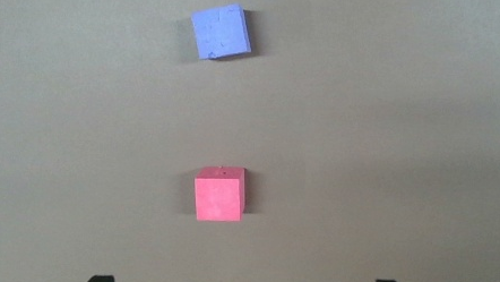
Before I do anything, I need to know how wide the pinkish-red cube is.
The width across the pinkish-red cube works out to 64 millimeters.

Wider than 30 millimeters? I mean the purple block.
yes

how far the purple block at x=220, y=26 from the pinkish-red cube at x=217, y=185
The distance from the purple block at x=220, y=26 to the pinkish-red cube at x=217, y=185 is 204 millimeters.

